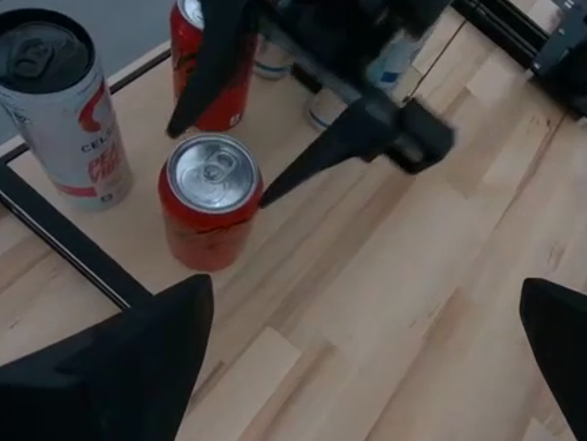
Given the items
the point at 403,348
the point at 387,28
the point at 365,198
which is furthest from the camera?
the point at 365,198

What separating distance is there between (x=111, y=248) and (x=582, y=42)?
0.64 meters

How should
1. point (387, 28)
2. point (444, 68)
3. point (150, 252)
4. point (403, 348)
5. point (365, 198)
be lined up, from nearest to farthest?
point (387, 28) < point (150, 252) < point (403, 348) < point (365, 198) < point (444, 68)

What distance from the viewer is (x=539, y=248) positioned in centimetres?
51.1

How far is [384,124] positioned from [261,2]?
90 millimetres

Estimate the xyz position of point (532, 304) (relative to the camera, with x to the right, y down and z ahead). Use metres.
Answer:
(0.057, 0.020, 0.098)

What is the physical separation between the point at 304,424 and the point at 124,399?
357mm

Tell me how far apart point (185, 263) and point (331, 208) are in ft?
0.57

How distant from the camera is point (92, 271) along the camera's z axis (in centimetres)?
23.0

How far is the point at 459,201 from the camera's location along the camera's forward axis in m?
0.51

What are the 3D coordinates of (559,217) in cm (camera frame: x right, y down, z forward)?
(34.7, -0.4, 53.5)

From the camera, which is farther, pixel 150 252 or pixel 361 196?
pixel 361 196

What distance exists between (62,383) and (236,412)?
1.168 feet

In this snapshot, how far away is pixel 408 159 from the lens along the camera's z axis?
0.26 metres

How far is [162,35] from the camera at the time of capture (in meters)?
1.51

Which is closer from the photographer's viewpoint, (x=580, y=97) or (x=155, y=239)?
(x=155, y=239)

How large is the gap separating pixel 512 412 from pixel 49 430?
48.7 centimetres

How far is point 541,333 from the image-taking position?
94 mm

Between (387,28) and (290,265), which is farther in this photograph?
(290,265)

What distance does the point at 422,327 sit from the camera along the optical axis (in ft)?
1.46

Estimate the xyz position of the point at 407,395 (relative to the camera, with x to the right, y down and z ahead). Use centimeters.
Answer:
(11.2, 17.2, 41.7)

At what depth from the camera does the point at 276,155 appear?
0.43 meters

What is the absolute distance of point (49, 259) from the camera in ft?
1.31
